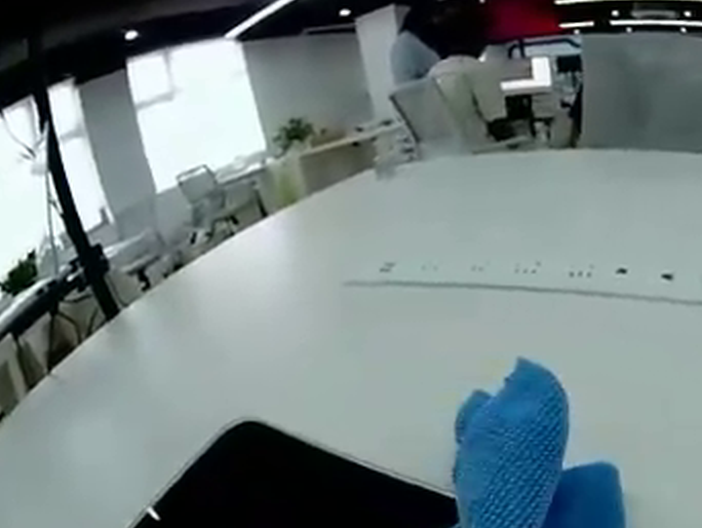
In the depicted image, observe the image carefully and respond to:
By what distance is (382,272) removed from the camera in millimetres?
389

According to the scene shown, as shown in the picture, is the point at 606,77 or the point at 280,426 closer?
the point at 280,426

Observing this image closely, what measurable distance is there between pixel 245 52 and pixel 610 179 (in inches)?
217.20

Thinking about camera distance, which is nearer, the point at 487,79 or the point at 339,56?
the point at 487,79

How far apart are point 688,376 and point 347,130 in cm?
439.6

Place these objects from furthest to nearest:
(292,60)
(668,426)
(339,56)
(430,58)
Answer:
(339,56) > (292,60) > (430,58) > (668,426)

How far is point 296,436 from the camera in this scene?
20.6 cm

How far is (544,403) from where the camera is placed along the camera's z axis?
10.9 centimetres

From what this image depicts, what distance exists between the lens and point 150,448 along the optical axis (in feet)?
0.826

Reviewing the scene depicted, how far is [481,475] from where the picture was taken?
97mm

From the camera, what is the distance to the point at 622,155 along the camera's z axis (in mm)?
647

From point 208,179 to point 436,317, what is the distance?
4.014m

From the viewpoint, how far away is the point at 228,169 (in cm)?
480.0

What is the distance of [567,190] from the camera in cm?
49.0

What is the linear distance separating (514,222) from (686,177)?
294 millimetres

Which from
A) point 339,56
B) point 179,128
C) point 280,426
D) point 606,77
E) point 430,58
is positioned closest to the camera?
point 280,426

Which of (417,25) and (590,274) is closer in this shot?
(590,274)

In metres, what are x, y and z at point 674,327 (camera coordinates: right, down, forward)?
(0.177, 0.028, 0.190)

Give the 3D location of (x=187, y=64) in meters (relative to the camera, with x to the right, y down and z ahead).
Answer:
(-2.063, -2.422, 4.551)

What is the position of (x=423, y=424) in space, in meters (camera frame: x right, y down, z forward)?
(0.033, 0.075, 0.191)

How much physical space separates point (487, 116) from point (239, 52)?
440.8 centimetres

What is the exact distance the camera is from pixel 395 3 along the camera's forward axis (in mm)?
5415

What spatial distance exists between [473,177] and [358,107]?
5876mm
